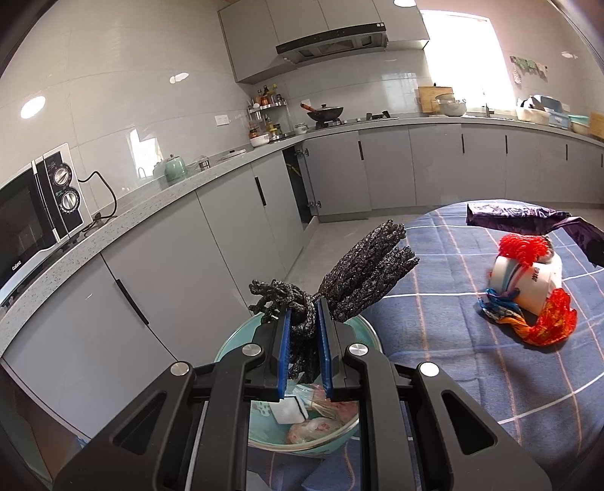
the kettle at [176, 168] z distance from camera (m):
1.1
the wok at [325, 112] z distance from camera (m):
1.7
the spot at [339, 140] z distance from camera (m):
1.6
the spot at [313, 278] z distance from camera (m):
1.4
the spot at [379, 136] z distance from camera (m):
1.5
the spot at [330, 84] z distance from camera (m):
1.8
